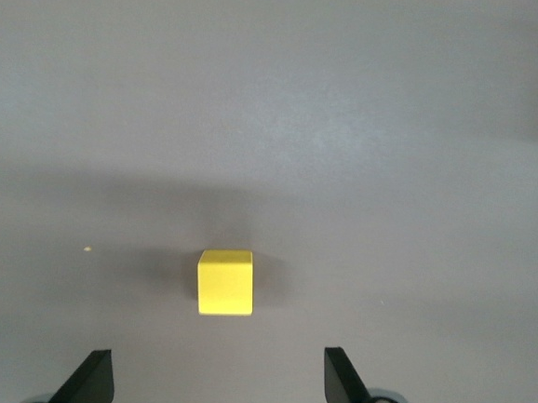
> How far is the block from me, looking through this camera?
0.313 m
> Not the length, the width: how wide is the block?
0.048 m
